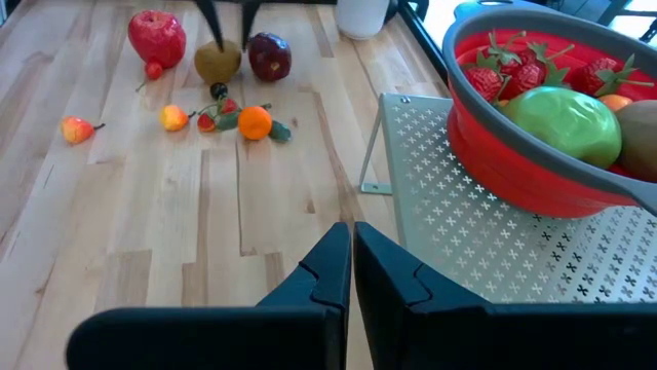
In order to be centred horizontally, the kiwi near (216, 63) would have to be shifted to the right.
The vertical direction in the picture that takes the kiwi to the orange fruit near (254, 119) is down.
